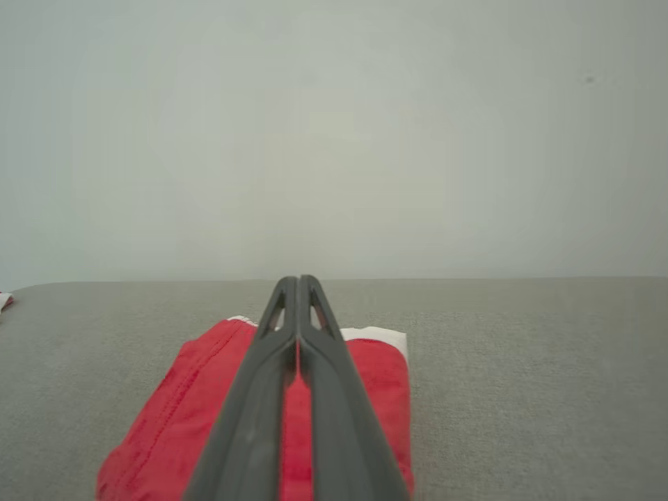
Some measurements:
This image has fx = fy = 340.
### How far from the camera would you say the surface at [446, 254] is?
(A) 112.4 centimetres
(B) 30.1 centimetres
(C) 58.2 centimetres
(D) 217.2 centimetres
C

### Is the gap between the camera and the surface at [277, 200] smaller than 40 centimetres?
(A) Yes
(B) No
B

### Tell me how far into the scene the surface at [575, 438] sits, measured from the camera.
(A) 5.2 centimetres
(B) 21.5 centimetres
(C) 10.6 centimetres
B

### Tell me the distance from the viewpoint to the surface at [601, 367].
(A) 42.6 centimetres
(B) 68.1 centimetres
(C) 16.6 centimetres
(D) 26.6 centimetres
D

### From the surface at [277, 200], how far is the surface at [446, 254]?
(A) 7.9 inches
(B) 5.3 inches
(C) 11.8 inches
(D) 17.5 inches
C

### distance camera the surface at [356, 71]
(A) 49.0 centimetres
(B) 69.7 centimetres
A

